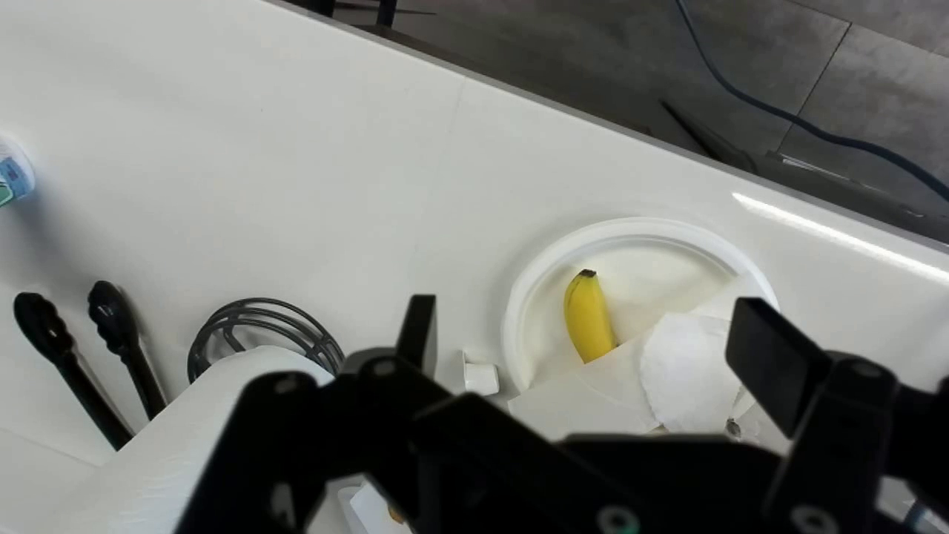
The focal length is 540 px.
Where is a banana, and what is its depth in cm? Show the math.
Position in the image: (588, 317)
Edge pixels: (566, 321), (607, 310)
Apparent size = sqrt((607 - 566)**2 + (321 - 310)**2) = 42 px
Real size ~ 3.5 cm
Distance from the camera = focal length * real size / apparent size = 540 * 3.5 / 42 = 45.0 cm
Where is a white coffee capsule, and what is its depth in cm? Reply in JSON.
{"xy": [482, 378], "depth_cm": 49.5}
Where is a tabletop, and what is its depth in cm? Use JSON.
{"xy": [296, 148], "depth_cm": 46.6}
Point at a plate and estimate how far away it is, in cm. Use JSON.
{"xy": [630, 228], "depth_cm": 42.3}
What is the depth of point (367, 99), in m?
0.438
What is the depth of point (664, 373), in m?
0.438
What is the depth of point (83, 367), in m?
0.613
